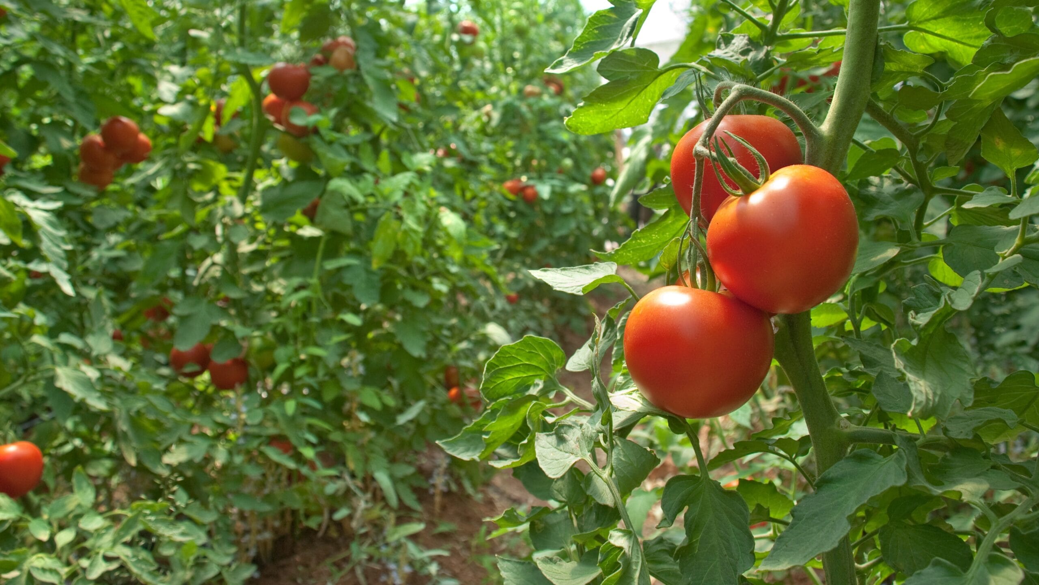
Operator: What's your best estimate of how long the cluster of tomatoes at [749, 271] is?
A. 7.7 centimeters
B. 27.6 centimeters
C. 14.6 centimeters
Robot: C.
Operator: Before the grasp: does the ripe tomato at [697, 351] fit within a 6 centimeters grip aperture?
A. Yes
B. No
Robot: B.
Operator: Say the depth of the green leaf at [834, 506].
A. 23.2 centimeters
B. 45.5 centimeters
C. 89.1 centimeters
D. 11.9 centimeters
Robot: B.
